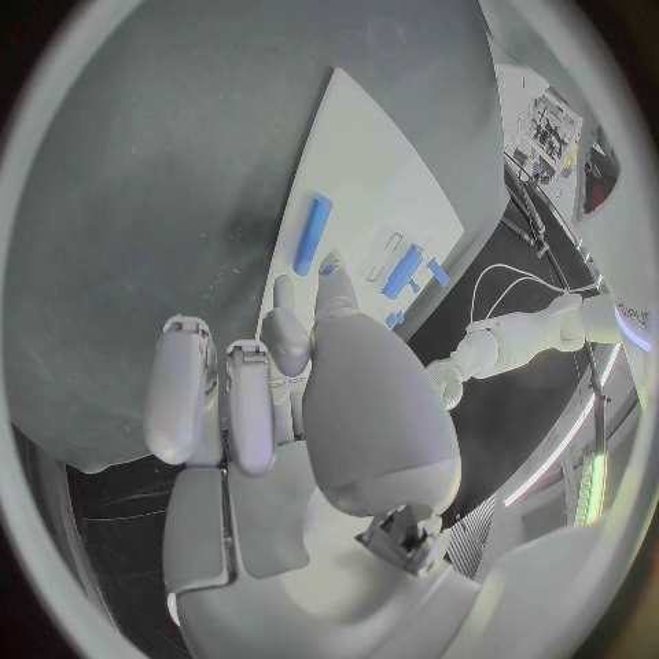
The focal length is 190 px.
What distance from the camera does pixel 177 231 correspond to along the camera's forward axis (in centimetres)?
8.5

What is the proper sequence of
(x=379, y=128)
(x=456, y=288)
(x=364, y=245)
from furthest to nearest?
(x=456, y=288), (x=364, y=245), (x=379, y=128)

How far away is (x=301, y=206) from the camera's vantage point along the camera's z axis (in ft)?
0.385

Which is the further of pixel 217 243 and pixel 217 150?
pixel 217 243

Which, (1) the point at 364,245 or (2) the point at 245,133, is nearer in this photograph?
(2) the point at 245,133

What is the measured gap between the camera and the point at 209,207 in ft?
0.291

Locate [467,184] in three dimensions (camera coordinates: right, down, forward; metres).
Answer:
(0.228, -0.182, 0.205)

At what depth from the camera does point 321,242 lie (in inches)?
5.93

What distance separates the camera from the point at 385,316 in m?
0.355

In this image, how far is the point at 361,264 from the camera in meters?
0.201

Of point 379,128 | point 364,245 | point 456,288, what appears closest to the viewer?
point 379,128

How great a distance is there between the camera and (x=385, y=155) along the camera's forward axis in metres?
0.117

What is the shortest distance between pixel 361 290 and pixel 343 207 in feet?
0.386

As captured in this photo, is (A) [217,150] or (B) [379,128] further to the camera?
(B) [379,128]

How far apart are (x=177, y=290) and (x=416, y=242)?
0.908 feet

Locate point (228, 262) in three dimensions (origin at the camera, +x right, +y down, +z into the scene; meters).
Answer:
(-0.068, -0.038, 0.121)

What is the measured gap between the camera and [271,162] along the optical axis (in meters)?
0.091

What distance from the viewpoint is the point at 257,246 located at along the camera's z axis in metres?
0.126

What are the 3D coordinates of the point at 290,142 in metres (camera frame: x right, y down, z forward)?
(-0.019, -0.088, 0.088)

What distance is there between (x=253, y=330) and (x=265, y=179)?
0.403ft

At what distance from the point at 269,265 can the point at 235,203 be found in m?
0.053

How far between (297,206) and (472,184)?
0.311 meters

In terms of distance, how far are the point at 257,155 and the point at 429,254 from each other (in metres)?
0.297
